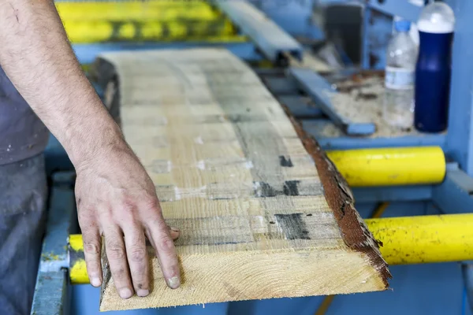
- the plastic water bottle seen at (400, 77) span across: 0.06 meters
- camera depth of the plastic water bottle seen at (400, 77): 1.85 meters
- the plastic water bottle seen at (400, 77) maximum length: 0.22 meters
- depth reading for the rough cut lumber seen at (236, 183): 1.50 meters
